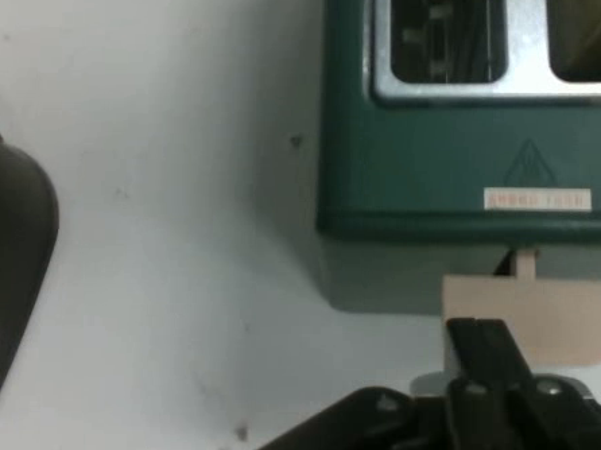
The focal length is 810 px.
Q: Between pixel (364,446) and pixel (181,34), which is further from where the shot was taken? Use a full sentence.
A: Seen from the camera, of pixel (181,34) and pixel (364,446) the further one is pixel (181,34).
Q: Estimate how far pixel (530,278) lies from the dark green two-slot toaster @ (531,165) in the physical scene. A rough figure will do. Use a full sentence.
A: The segment joining the dark green two-slot toaster @ (531,165) and pixel (530,278) has a length of 0.03 m.
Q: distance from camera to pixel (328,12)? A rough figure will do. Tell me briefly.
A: The camera sees pixel (328,12) at a depth of 0.25 m.
